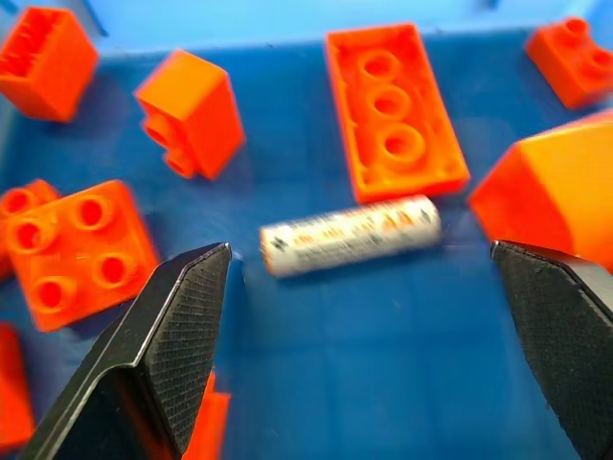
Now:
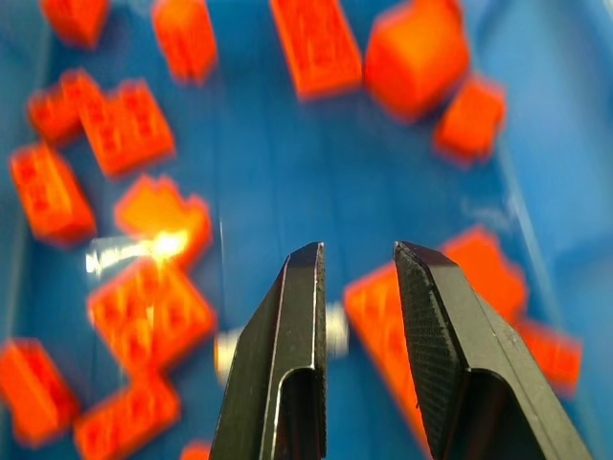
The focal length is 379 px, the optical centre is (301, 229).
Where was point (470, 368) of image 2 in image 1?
on the gripper
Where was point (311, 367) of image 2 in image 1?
on the gripper
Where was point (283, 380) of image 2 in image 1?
on the gripper
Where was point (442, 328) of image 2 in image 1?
on the gripper
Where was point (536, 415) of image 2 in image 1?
on the gripper
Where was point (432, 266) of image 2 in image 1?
on the gripper
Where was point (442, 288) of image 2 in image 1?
on the gripper
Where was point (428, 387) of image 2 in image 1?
on the gripper
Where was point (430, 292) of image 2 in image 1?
on the gripper
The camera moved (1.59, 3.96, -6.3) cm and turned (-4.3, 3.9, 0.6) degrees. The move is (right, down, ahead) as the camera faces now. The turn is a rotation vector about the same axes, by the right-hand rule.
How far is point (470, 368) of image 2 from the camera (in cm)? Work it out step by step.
Same point in image 1: it moves with the camera, so can't triangulate
Depth ~ 5.8 cm
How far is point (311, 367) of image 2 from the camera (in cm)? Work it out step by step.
Same point in image 1: it moves with the camera, so can't triangulate
Depth ~ 5.9 cm
